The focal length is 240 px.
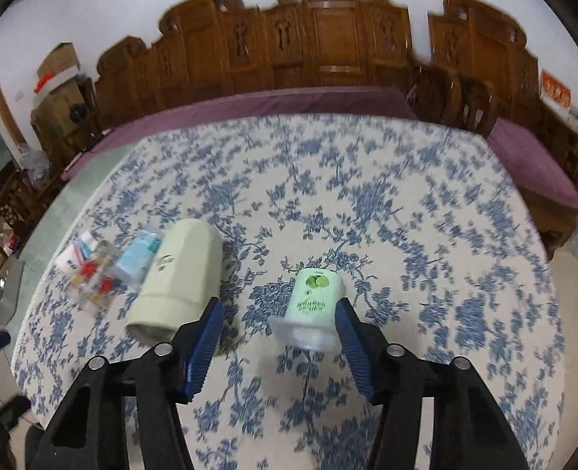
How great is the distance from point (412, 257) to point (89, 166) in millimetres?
1056

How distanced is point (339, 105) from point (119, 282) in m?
0.900

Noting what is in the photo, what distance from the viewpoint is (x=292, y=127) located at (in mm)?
489

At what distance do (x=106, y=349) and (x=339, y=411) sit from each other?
296 mm

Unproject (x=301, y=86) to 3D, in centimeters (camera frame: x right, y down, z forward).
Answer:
(6.7, -72.3, 100.3)

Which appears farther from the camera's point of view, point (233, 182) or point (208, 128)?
point (208, 128)

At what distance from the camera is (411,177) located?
346 mm

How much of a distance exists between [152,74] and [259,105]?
0.876 meters

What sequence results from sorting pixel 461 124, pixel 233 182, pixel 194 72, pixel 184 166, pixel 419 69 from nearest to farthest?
1. pixel 233 182
2. pixel 184 166
3. pixel 461 124
4. pixel 419 69
5. pixel 194 72

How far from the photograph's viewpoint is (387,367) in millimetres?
69

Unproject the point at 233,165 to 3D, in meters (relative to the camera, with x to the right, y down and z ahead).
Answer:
(-0.103, -0.130, 0.426)

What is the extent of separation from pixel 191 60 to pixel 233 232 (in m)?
1.282

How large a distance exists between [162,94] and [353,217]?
1.483 meters

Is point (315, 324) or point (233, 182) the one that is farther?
point (233, 182)

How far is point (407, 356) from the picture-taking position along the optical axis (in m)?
0.071

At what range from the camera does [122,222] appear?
0.379m

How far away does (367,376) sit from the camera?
0.069 metres

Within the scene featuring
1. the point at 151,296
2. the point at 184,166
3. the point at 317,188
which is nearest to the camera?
the point at 151,296

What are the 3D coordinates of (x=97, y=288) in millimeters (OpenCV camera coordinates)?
(-265, 71, 247)

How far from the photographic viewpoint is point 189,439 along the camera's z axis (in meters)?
0.158

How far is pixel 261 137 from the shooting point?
47.9cm

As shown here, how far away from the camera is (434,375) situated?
0.063 metres
